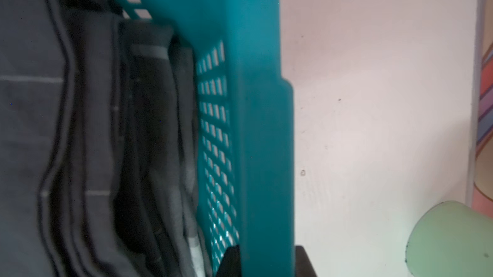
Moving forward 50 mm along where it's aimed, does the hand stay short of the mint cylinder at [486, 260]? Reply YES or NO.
YES
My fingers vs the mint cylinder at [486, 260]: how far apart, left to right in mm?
Right: 192 mm
